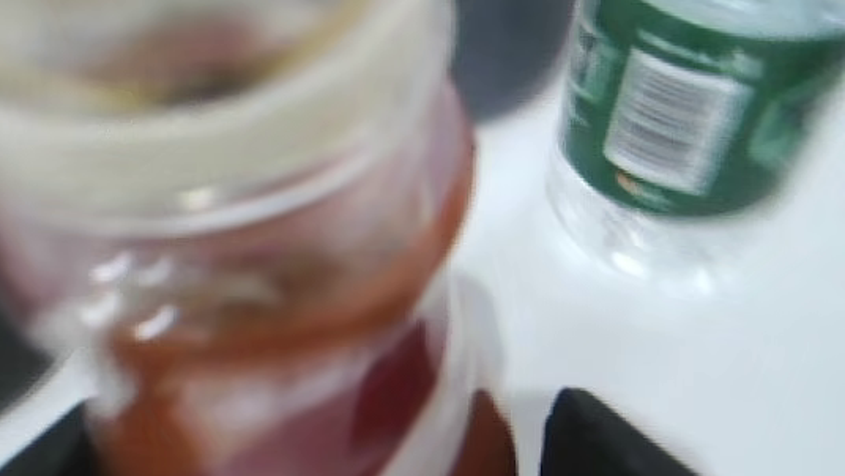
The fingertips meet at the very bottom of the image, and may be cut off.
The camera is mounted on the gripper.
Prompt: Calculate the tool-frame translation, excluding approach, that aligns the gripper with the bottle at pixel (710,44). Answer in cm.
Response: It's 7.0 centimeters to the right and 5.5 centimeters up in the gripper's frame.

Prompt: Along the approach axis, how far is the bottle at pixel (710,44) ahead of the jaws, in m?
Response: Still 0.048 meters.

